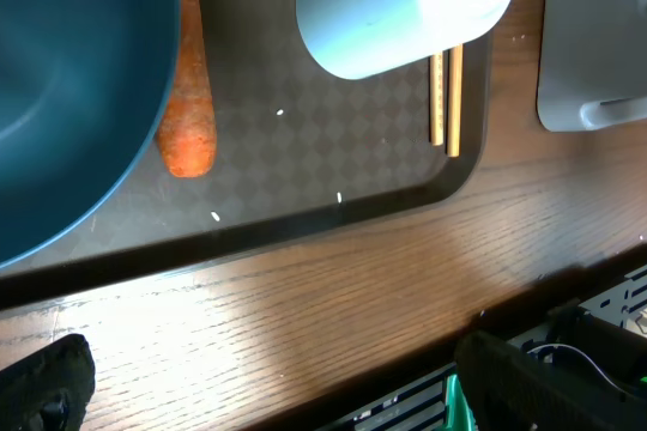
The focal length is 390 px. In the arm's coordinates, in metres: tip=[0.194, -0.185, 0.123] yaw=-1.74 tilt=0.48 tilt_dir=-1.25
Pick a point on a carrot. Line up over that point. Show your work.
Carrot: at (188, 125)
Going straight down, the gripper lands at: (169, 227)
Gap right in the image ~ 0.006 m
Gap up in the image ~ 0.054 m
Image right, in the arm's axes = (cos(yaw), sin(yaw)) = (cos(-1.74), sin(-1.74)) = (-0.168, -0.986)
Image up, in the arm's axes = (-sin(yaw), cos(yaw)) = (0.986, -0.168)
Move = gap right * image right + gap up * image up = 0.006 * (-0.168, -0.986) + 0.054 * (0.986, -0.168) = (0.052, -0.015) m
New position = tip + move = (0.194, -0.185) + (0.052, -0.015) = (0.246, -0.200) m
Length of the move = sqrt(0.052**2 + (-0.015)**2) = 0.054 m
Lined up to begin with (within 0.02 m)? 0.054 >= 0.02, so no
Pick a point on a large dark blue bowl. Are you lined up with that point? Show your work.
Large dark blue bowl: at (28, 79)
Going straight down, the gripper lands at: (169, 227)
Gap right in the image ~ -0.058 m
Gap up in the image ~ 0.073 m
Image right, in the arm's axes = (cos(yaw), sin(yaw)) = (cos(-1.74), sin(-1.74)) = (-0.168, -0.986)
Image up, in the arm's axes = (-sin(yaw), cos(yaw)) = (0.986, -0.168)
Move = gap right * image right + gap up * image up = -0.058 * (-0.168, -0.986) + 0.073 * (0.986, -0.168) = (0.082, 0.045) m
New position = tip + move = (0.194, -0.185) + (0.082, 0.045) = (0.276, -0.140) m
Length of the move = sqrt(0.082**2 + 0.045**2) = 0.094 m
Lined up (within 0.02 m)? 0.094 >= 0.02, so no
